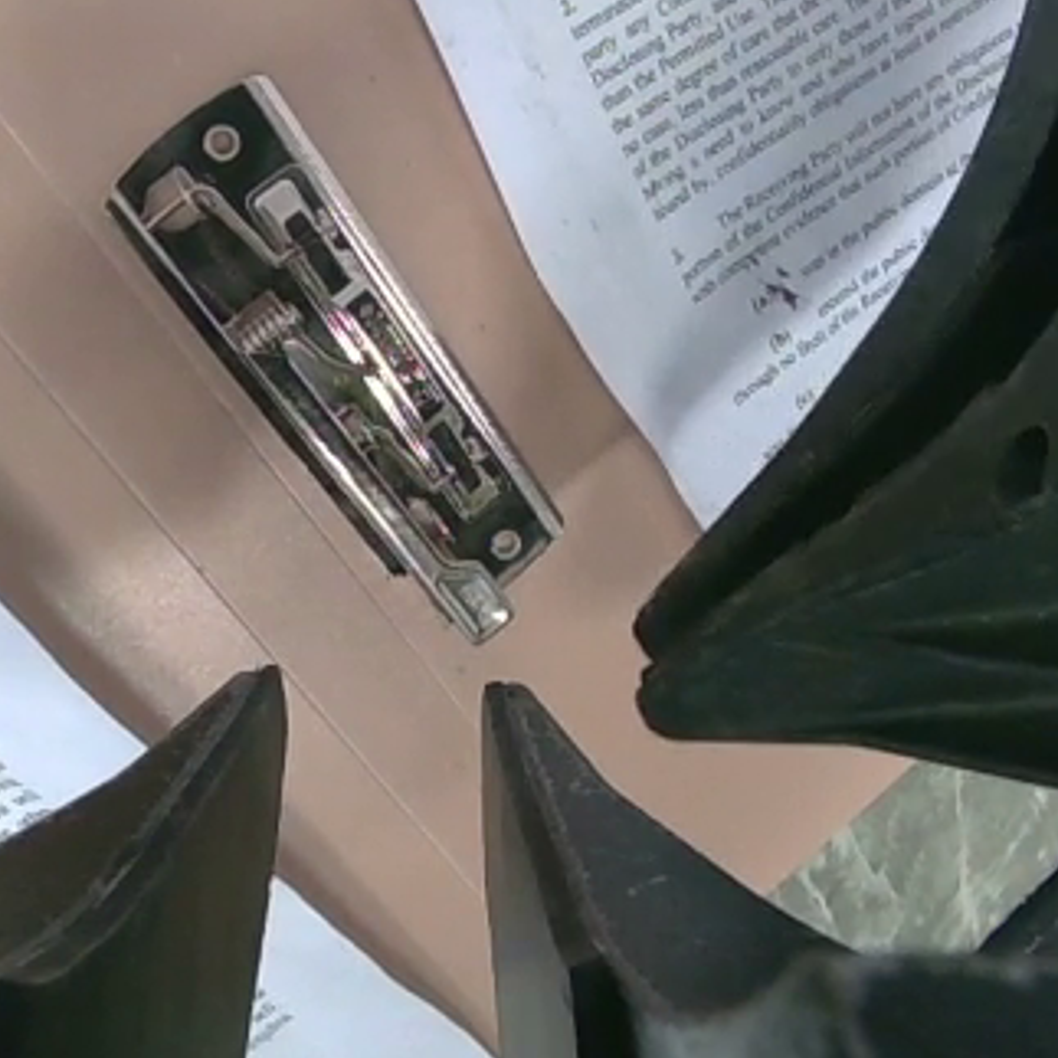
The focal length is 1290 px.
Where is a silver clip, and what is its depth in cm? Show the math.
Location: (240, 217)
Edge pixels: (178, 127), (507, 621)
Span in pixels = sqrt((507 - 178)**2 + (621 - 127)**2) = 594 px
True span ~ 10.3 cm
Depth = focal length * true span / span in pixels = 1290 * 10.3 / 594 = 22.4 cm
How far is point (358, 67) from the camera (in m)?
0.206
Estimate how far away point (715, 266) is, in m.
0.239
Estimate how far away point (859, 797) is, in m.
0.291
